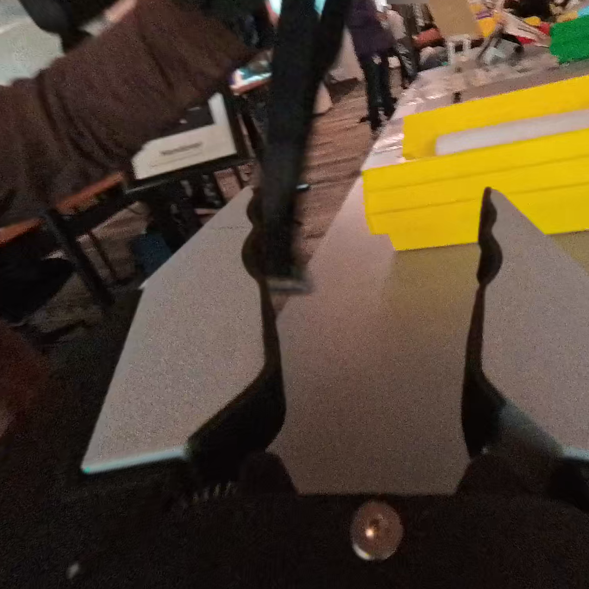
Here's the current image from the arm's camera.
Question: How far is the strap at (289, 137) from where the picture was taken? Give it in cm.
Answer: 18.6 cm.

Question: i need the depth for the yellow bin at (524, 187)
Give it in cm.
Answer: 35.8 cm.

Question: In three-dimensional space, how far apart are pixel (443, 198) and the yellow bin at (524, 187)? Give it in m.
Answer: 0.075 m.

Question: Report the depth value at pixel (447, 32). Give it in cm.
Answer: 163.6 cm.

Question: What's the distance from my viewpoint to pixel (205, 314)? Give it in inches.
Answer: 3.5 in.

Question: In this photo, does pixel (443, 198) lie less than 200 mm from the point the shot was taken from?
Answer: No.

